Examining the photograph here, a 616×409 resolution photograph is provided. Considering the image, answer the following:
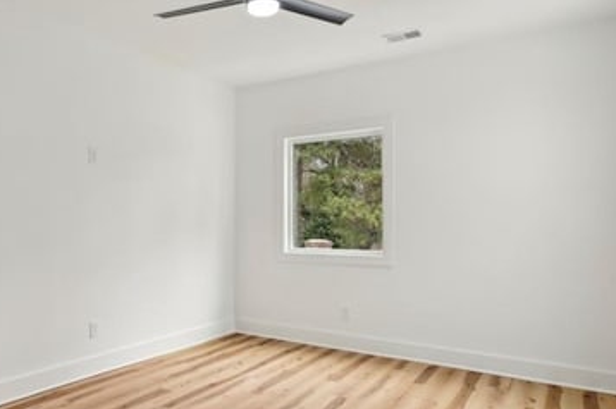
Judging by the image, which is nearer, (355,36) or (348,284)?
(355,36)

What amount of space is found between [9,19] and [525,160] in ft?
13.0

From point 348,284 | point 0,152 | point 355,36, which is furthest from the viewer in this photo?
point 348,284

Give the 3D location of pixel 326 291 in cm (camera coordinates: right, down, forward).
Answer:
(15, 87, 515)

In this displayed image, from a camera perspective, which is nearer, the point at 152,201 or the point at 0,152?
the point at 0,152

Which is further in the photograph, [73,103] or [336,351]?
[336,351]

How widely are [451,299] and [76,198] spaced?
10.5ft

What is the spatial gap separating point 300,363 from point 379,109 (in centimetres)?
241

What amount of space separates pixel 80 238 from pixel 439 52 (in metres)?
3.39

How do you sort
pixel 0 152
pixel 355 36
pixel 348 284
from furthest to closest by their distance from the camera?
pixel 348 284, pixel 355 36, pixel 0 152

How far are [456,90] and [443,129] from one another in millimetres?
338

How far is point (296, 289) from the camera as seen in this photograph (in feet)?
17.4

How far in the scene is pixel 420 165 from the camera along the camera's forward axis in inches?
188

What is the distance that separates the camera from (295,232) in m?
5.52

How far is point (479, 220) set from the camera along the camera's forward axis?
4.55m

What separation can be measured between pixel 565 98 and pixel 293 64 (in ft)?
7.26

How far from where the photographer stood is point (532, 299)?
14.2 ft

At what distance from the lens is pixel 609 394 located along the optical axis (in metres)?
4.00

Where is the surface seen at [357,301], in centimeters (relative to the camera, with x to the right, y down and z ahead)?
(44, 93, 500)

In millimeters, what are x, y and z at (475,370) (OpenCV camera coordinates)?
(1338, 1371, 4459)

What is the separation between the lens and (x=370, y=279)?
495 centimetres

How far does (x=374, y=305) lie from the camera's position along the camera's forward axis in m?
4.92

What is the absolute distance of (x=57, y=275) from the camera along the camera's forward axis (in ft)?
11.7
